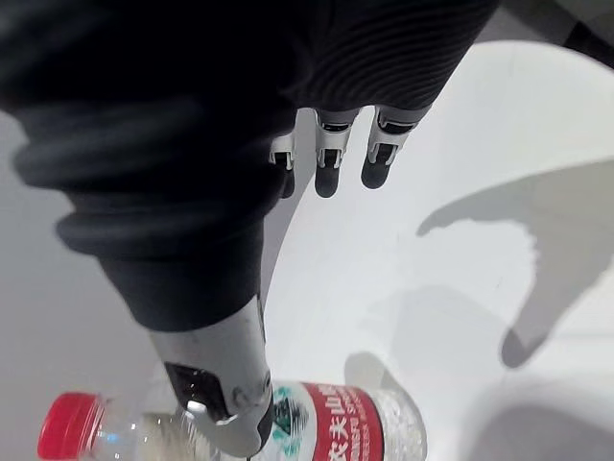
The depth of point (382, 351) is 0.235m.
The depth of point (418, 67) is 0.064m.
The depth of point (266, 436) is 0.077m.
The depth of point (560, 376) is 0.123m.
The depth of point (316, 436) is 0.171m.
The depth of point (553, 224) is 0.143m.
